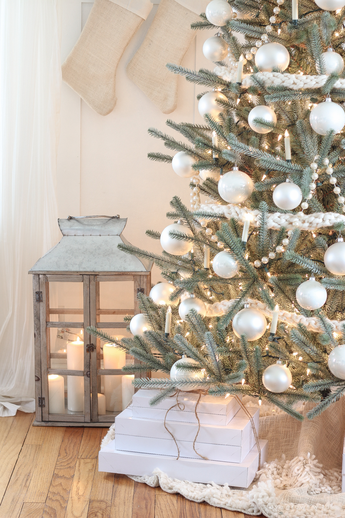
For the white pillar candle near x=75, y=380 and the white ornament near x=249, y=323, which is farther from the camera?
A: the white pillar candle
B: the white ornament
A
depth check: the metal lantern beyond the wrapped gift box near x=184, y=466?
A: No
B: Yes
B
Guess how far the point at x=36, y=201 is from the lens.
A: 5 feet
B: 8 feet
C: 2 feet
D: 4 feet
B
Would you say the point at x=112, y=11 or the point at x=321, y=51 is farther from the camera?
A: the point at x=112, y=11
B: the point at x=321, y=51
A
